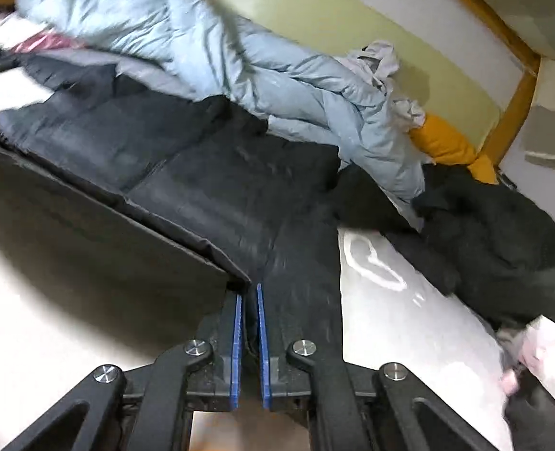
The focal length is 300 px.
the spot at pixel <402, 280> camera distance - 478 mm
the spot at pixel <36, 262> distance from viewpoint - 188 mm
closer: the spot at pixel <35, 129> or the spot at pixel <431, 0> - the spot at pixel <35, 129>
